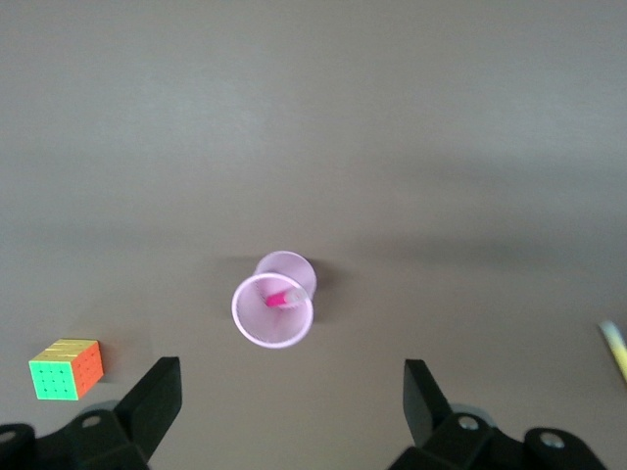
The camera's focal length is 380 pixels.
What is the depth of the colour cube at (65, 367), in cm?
54.3
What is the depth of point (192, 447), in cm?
59.6
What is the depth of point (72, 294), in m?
0.541
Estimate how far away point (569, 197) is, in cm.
45.8
